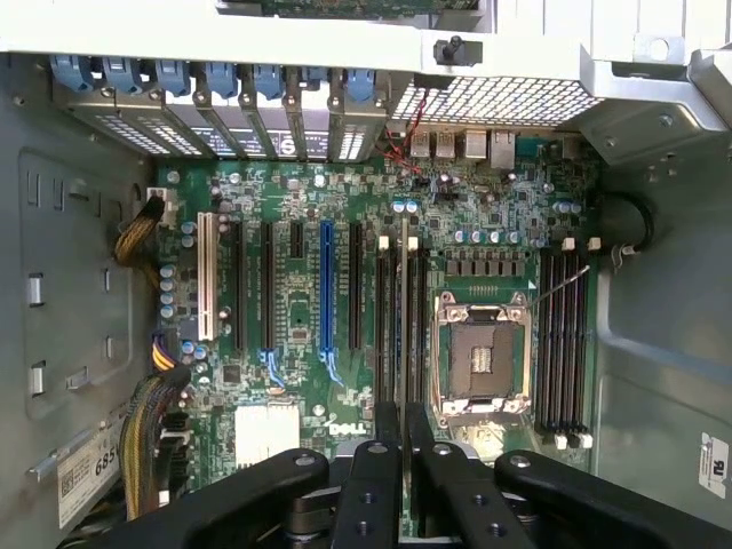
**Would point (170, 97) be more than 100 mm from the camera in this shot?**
Yes.

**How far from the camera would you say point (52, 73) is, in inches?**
7.7 in.

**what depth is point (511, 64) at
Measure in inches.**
6.9 in.

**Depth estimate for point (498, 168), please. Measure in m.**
0.301 m.

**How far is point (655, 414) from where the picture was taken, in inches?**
11.2 in.

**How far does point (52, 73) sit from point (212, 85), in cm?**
7.2 cm.

